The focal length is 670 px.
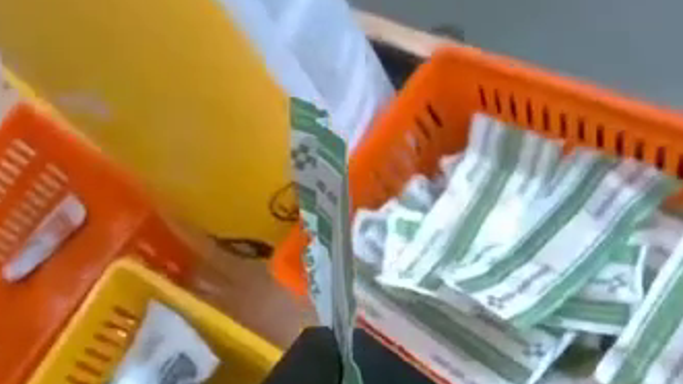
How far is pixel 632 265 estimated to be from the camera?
20.3 cm

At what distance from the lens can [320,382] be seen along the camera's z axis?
82mm

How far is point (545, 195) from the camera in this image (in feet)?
0.76

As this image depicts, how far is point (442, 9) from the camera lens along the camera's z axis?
151.9cm

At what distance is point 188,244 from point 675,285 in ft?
0.73

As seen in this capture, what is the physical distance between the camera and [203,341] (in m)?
0.27

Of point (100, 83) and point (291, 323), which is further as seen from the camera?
point (291, 323)

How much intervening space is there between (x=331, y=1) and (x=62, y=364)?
0.18 metres

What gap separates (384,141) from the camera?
26.3 centimetres

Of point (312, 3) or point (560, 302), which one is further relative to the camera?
point (312, 3)

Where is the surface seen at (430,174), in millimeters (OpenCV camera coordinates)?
(36, -7, 283)

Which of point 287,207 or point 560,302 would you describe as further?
point 287,207

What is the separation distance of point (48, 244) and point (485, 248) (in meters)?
0.27

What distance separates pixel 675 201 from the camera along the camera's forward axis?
0.728ft

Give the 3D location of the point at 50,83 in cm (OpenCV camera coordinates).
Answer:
(-8.8, -3.3, 19.7)

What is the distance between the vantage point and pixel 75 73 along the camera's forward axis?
0.628ft

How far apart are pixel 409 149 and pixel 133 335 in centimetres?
14.7

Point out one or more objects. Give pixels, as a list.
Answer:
- pale green sachet (318, 217)
